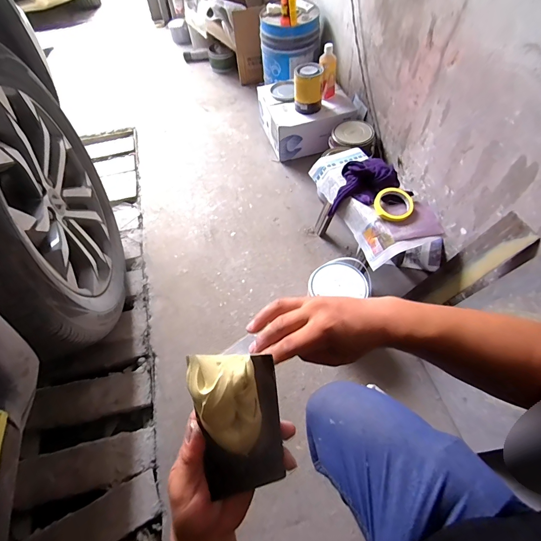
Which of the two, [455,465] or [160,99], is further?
[160,99]

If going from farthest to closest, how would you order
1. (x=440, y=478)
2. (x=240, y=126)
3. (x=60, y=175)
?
1. (x=240, y=126)
2. (x=60, y=175)
3. (x=440, y=478)

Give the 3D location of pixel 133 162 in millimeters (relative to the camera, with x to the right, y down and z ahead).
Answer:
(-619, -488, 1394)

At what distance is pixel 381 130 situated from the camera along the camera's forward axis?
116.4cm

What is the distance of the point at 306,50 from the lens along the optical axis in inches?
54.36

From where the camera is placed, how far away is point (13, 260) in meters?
0.513

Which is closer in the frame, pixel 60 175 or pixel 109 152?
pixel 60 175

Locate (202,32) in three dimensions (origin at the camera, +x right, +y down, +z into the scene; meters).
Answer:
(-0.383, -1.327, 1.733)

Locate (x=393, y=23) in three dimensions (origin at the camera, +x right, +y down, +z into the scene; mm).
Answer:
(377, -757, 954)

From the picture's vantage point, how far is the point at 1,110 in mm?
625

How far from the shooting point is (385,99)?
3.576ft

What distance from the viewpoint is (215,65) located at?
5.928 feet

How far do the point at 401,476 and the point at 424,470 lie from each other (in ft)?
0.113

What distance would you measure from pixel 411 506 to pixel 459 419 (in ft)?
1.581

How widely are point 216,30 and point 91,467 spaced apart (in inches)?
73.91

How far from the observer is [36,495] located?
772mm

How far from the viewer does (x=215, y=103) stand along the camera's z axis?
1.644 m

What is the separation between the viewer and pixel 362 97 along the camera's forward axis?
1223 mm

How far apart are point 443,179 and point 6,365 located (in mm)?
1090

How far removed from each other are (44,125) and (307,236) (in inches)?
32.44

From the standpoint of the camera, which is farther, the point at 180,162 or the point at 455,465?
the point at 180,162

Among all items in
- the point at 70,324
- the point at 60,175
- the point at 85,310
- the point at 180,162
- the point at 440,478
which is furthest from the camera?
the point at 180,162

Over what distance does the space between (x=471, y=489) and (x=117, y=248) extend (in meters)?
1.100
